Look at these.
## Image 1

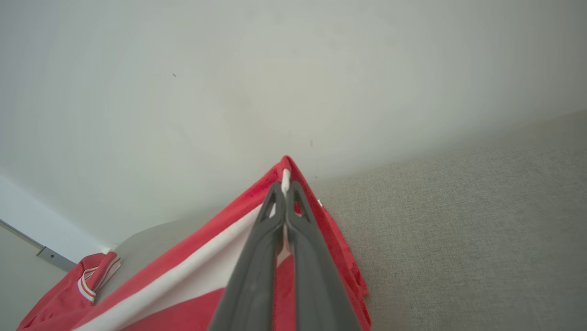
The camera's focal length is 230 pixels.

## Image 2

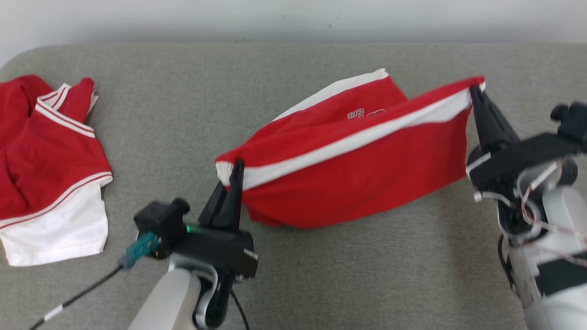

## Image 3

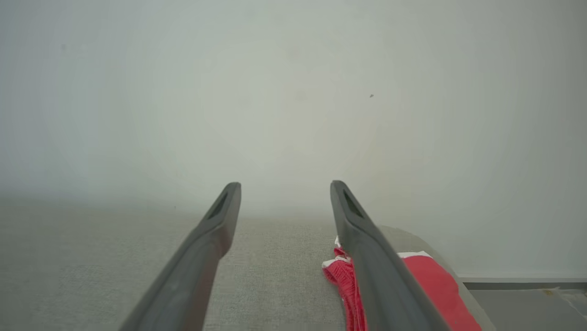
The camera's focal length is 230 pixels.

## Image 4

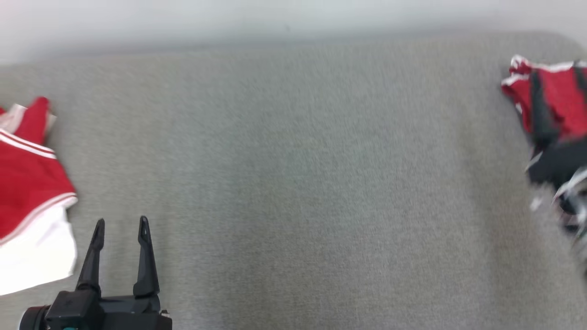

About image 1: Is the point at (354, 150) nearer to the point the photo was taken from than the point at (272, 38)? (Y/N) N
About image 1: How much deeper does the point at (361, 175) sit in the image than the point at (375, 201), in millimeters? Roughly 65 millimetres.
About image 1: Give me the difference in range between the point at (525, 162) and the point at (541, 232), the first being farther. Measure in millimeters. Around 55 millimetres deeper.
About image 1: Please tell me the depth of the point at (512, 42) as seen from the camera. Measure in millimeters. Close to 313 millimetres.
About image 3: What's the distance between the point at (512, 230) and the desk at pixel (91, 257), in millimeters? That's roughly 851 millimetres.
